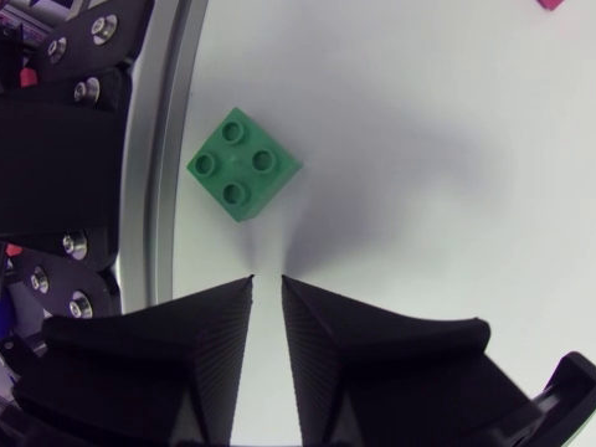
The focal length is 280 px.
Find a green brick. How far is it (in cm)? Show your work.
Position in the image: (242, 163)
Edge pixels: (213, 197), (269, 135)
Size in pixels = √((269 - 213)² + (197 - 135)²) = 84 px
Real size ≈ 3.2 cm
Depth = focal length × real size / size in pixels = 280 × 3.2 / 84 = 10.7 cm
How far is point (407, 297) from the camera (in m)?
0.108
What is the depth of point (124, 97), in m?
0.089
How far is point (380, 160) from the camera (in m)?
0.107
